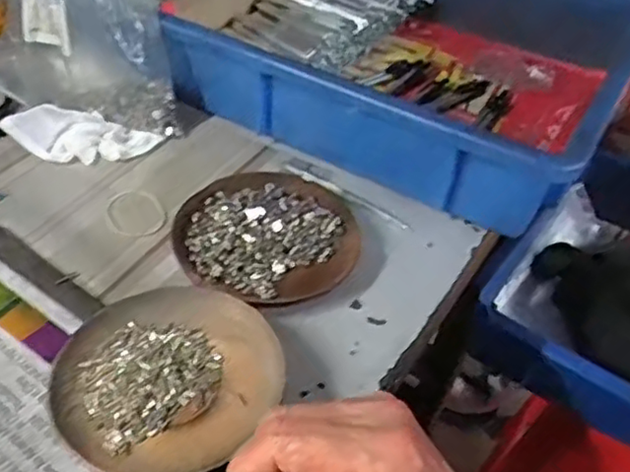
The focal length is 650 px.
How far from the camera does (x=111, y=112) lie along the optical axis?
48.6 centimetres

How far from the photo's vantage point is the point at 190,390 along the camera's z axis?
0.326 m

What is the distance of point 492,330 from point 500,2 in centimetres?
45.9

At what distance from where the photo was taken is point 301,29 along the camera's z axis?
0.566 m

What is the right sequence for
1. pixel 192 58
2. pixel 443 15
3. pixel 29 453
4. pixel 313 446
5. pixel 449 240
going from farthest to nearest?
pixel 443 15, pixel 192 58, pixel 449 240, pixel 29 453, pixel 313 446

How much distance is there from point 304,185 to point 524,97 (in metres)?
0.245

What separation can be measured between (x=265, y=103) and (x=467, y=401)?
75.1 centimetres

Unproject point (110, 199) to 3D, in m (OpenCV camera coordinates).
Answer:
(-0.141, -0.025, 0.442)

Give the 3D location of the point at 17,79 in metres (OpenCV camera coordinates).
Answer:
(-0.237, -0.125, 0.503)

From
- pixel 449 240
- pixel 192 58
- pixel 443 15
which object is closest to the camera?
pixel 449 240

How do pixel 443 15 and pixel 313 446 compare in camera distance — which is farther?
pixel 443 15

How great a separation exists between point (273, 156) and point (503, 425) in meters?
0.727

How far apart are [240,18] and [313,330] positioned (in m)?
0.324

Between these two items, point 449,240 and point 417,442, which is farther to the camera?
point 449,240

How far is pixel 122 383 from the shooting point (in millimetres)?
319

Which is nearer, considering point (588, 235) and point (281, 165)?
point (281, 165)

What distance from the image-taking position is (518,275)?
2.036ft

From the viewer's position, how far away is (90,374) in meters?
0.325

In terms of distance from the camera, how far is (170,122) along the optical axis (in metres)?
0.496

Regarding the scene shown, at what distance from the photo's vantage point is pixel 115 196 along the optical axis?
1.458 ft

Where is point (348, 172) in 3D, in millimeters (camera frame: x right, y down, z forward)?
(25, -47, 493)

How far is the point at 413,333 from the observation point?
0.382 meters

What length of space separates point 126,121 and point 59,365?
21.9cm
